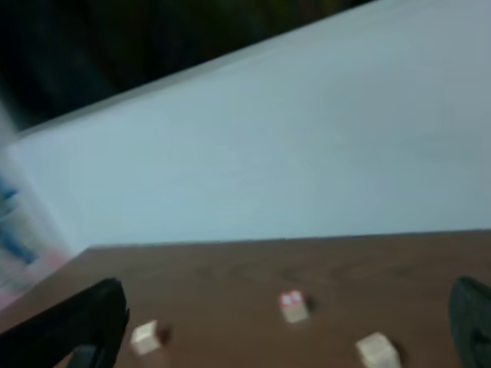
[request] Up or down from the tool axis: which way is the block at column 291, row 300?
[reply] down
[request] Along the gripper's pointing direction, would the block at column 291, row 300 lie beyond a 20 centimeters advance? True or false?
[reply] true
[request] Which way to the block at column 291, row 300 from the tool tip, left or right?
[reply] right
